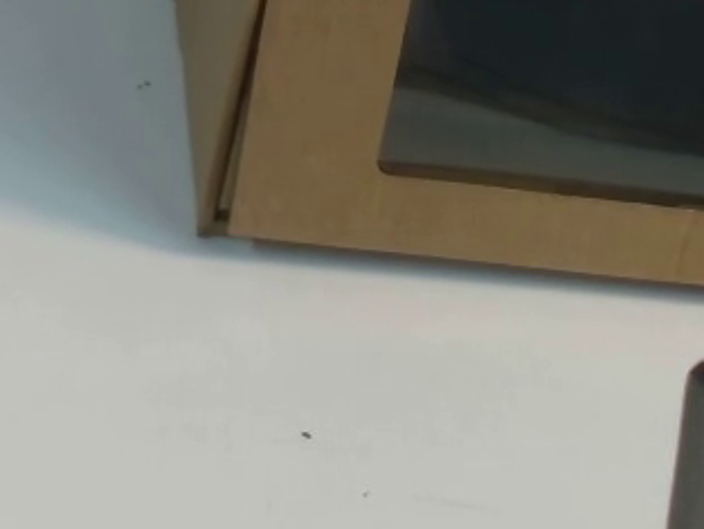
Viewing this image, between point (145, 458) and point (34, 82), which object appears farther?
point (34, 82)

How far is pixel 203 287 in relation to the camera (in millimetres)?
427

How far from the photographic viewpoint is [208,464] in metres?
0.359

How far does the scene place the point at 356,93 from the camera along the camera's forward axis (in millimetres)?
431

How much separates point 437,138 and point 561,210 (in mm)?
53

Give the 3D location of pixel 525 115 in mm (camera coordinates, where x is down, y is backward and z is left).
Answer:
(-49, -451, -57)

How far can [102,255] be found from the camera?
1.409 ft

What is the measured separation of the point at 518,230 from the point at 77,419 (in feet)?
0.582

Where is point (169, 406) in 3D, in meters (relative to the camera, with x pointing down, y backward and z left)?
(0.039, -0.375, 0.050)

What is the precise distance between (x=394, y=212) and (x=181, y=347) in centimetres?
9.6

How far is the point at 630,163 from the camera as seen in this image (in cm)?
46.8

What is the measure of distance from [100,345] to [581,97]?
0.178 metres

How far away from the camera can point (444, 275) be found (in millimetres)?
469

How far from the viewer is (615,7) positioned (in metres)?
0.436

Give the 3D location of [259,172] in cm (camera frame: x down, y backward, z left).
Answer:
(-3.0, -43.8, 3.0)

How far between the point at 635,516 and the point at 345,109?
0.492 feet

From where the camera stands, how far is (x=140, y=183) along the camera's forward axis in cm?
47.2

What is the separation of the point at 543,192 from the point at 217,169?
111mm

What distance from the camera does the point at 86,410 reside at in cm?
36.5

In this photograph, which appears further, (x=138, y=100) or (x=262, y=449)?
(x=138, y=100)
